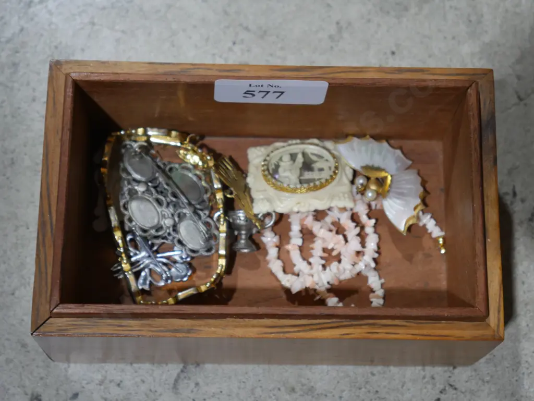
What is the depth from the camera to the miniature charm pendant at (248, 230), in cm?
48.6
